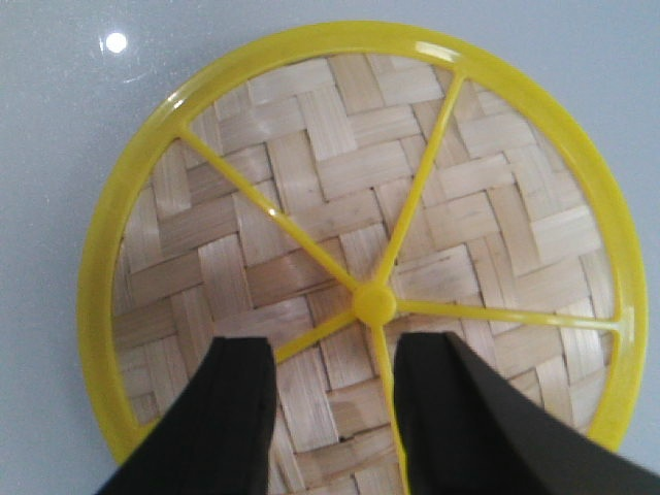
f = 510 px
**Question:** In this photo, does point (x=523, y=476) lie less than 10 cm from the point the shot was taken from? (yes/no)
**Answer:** yes

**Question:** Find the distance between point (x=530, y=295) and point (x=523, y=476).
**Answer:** The actual distance between point (x=530, y=295) and point (x=523, y=476) is close to 12.5 cm.

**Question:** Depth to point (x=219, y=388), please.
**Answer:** Looking through the camera, point (x=219, y=388) is about 9.2 cm away.

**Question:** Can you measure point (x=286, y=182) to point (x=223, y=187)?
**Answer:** Measured point to point, point (x=286, y=182) and point (x=223, y=187) are 2.4 cm apart.

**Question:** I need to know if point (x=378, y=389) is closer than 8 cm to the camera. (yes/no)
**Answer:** no

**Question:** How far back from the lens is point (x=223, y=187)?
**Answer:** Point (x=223, y=187) has a depth from the camera of 18.7 cm.

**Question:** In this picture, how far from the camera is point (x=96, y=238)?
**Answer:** From the viewpoint of this photo, point (x=96, y=238) is 19.3 cm away.

